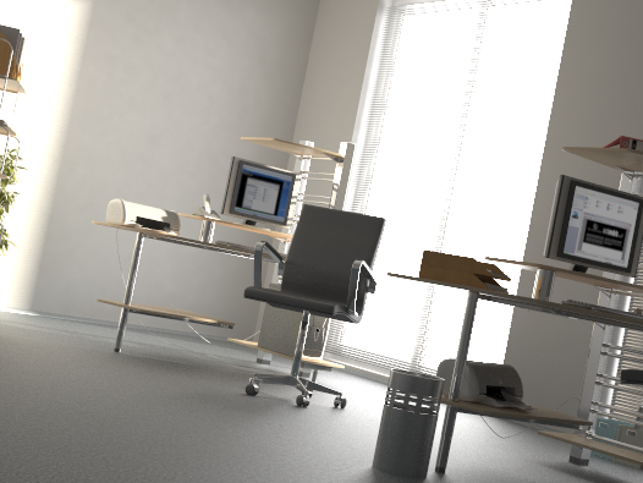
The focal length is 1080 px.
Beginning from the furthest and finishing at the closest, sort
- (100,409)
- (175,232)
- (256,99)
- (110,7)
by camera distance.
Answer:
(256,99), (110,7), (175,232), (100,409)

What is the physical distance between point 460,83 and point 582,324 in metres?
2.29

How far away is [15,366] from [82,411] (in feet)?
3.39

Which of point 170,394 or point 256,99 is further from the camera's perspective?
point 256,99

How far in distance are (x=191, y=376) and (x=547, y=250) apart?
7.11 feet

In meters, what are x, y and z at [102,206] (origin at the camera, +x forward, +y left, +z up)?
(8.17, 1.63, 0.26)

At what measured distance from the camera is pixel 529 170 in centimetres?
705

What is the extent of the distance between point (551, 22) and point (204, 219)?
2.62 metres

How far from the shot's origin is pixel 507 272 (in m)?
7.05

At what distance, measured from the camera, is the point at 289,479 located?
3478 mm

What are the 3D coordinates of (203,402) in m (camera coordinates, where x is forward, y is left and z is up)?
(4.93, 0.53, -0.73)

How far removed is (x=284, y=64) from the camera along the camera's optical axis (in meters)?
9.02

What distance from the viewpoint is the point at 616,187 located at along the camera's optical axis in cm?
639

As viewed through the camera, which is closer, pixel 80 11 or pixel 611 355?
pixel 611 355

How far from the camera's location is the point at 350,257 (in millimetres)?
5899

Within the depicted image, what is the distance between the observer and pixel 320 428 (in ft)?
15.7

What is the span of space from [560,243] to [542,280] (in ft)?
0.92

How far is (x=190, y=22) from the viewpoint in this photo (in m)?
8.47

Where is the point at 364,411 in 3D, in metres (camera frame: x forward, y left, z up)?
(5.78, -0.23, -0.91)

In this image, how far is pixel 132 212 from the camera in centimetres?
655

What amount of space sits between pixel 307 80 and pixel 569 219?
469 cm

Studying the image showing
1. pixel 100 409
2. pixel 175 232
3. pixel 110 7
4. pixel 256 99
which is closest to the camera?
pixel 100 409

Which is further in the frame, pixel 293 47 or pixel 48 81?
pixel 293 47
